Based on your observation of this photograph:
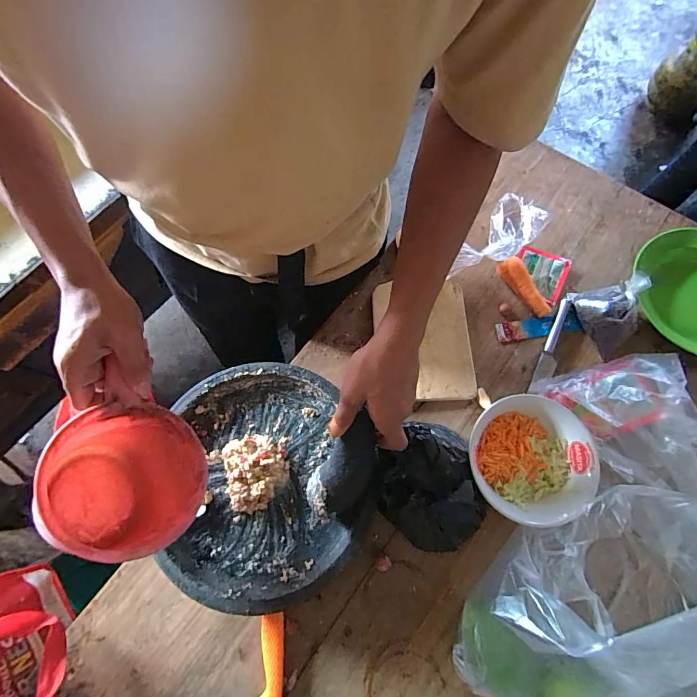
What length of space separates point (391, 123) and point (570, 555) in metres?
0.466

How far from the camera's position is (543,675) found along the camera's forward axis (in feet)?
1.285

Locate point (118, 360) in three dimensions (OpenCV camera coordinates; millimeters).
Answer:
(-230, 12, 394)

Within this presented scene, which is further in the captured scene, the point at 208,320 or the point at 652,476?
the point at 208,320

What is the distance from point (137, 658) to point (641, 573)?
2.047ft

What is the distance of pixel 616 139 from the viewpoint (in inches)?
65.37

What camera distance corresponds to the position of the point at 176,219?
333 millimetres

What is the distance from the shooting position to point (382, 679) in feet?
1.544

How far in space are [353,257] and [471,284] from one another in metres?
0.221

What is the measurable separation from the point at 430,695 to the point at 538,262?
612 millimetres

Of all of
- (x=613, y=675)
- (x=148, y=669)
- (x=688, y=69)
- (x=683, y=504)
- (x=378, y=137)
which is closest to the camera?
(x=378, y=137)

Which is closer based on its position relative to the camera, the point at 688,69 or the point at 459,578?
the point at 459,578

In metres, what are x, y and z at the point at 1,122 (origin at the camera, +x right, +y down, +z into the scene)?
(-0.280, -0.182, 0.318)

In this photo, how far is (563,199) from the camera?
0.680 meters

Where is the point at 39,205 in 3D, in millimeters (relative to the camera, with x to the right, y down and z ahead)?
(-268, -123, 342)

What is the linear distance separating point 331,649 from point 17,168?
0.595 m

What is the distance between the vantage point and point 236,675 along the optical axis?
18.62 inches

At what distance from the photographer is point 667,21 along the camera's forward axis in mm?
1916

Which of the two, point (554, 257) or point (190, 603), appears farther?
point (554, 257)

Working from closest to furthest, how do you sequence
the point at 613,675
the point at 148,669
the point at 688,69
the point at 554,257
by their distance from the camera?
the point at 613,675 → the point at 148,669 → the point at 554,257 → the point at 688,69

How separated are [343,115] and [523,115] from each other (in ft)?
0.505

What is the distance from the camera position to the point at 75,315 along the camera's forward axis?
358 mm

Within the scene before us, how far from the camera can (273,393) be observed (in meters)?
0.542
